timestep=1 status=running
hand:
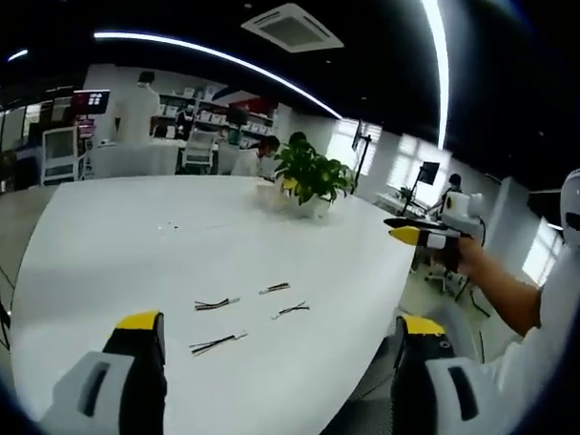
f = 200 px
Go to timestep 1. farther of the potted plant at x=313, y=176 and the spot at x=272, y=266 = potted plant at x=313, y=176
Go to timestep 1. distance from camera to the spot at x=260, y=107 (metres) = 6.05
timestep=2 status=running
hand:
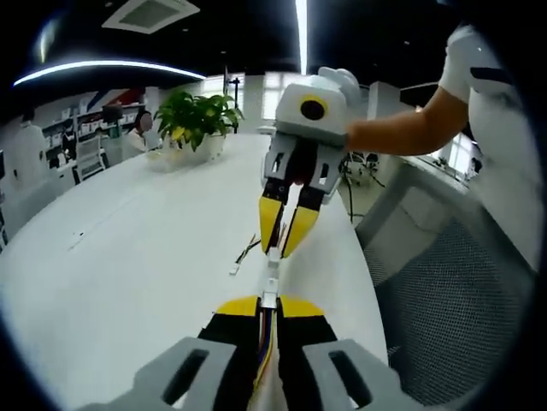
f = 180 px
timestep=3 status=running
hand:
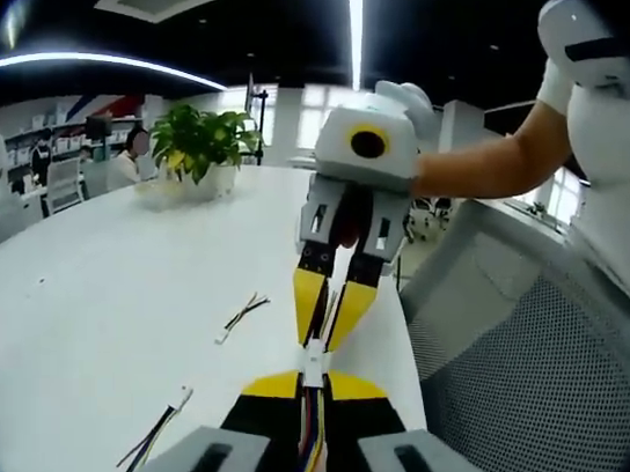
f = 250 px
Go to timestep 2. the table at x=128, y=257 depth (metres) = 0.23
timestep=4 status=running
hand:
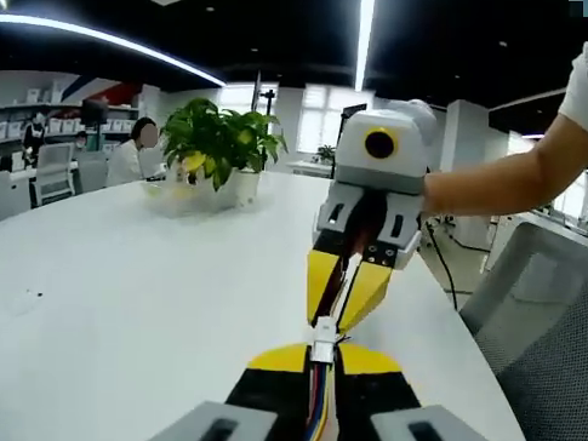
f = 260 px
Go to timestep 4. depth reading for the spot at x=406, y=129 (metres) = 0.17
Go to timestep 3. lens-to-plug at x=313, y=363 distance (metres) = 0.12
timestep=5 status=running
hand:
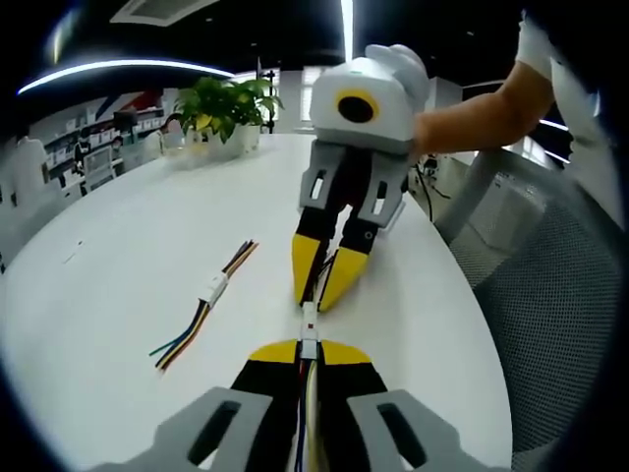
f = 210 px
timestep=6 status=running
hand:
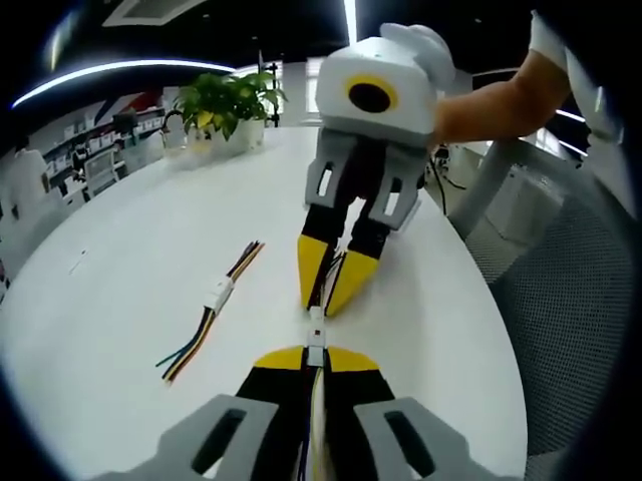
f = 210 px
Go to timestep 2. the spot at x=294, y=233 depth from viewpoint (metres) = 0.16
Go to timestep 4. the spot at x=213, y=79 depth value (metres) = 5.22
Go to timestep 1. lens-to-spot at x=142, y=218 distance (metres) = 0.50
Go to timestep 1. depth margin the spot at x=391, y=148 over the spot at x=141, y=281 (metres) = 4.57
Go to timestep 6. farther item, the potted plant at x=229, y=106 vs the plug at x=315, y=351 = potted plant
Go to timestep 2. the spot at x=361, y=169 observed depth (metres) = 3.60
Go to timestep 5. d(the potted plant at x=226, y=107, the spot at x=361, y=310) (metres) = 0.68
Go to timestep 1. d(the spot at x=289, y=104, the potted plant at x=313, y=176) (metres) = 6.88
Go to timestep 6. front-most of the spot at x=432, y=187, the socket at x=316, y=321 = socket at x=316, y=321
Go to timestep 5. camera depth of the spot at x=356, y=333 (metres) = 0.14
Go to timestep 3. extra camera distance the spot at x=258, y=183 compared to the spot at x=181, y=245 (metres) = 0.70
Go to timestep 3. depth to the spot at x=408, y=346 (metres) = 0.24
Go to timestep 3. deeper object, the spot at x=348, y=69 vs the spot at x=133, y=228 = spot at x=348, y=69
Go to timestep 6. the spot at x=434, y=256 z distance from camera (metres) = 0.21
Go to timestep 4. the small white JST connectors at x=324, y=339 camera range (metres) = 0.12
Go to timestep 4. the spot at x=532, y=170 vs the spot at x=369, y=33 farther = spot at x=369, y=33
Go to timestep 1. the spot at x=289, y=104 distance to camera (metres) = 6.48
